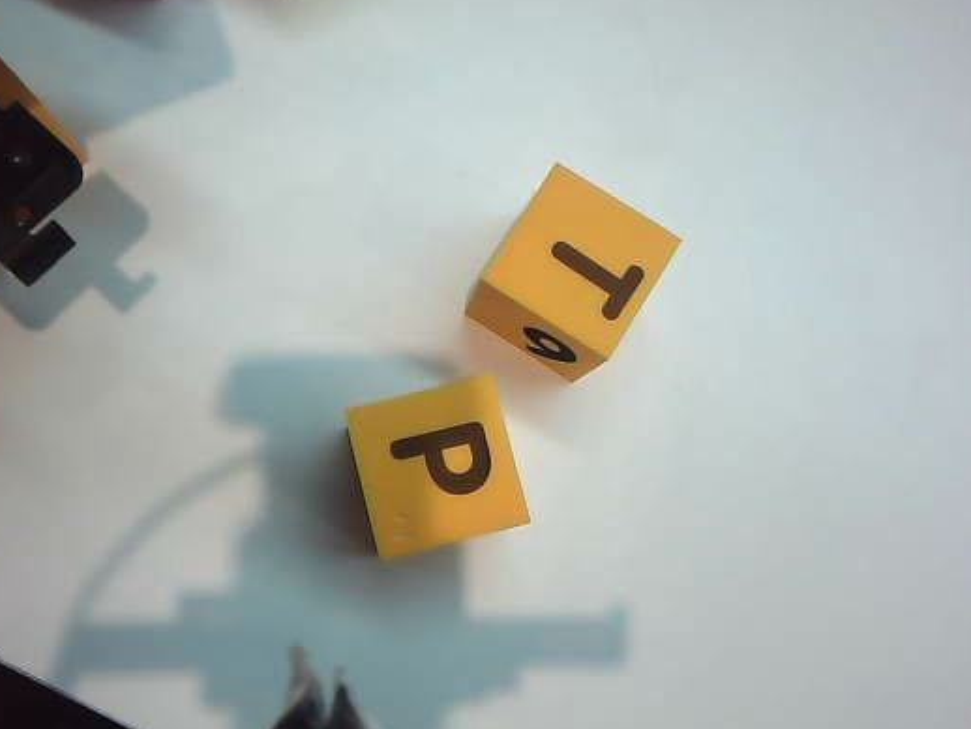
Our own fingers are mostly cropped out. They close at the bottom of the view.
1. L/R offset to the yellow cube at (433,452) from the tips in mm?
right by 15
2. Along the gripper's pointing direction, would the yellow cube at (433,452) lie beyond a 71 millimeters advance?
yes
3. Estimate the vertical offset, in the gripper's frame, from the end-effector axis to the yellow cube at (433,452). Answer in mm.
down by 84
